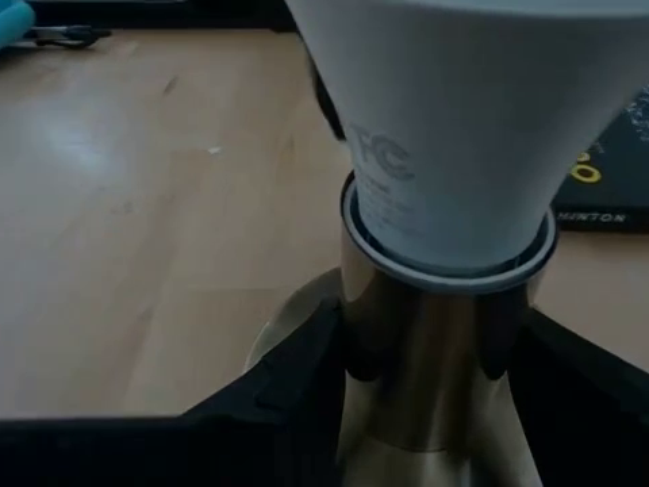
1. Is the brushed silvery socket located at (422, 365) inside 1.3 centimetres of the manipulator's finger tips? Answer yes or no.
no
